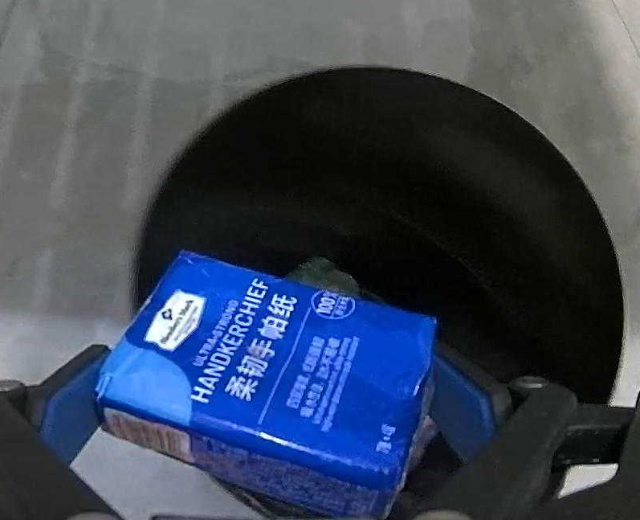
Locate the blue handkerchief pack and estimate the distance from the camera (centimetres). (x=275, y=379), 13 cm
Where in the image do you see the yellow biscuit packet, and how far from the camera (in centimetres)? Yellow biscuit packet not visible
Find the distance between the black round bin @ (x=435, y=186) and the camera. Report lengths in centimetres. No need to be exact. Leave out the unit. 36
